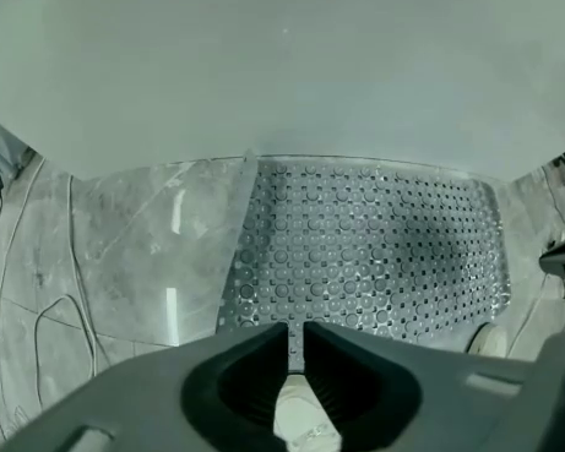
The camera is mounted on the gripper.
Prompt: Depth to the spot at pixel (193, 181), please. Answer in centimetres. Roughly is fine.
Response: about 33 centimetres

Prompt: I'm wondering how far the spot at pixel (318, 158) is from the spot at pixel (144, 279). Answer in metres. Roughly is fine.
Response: about 0.39 metres

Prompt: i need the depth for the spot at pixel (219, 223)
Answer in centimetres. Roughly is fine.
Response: about 31 centimetres

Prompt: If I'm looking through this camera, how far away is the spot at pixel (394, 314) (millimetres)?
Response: about 261 millimetres

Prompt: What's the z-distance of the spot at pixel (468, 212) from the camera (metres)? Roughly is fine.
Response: about 0.32 metres

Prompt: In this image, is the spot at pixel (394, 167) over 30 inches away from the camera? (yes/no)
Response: no

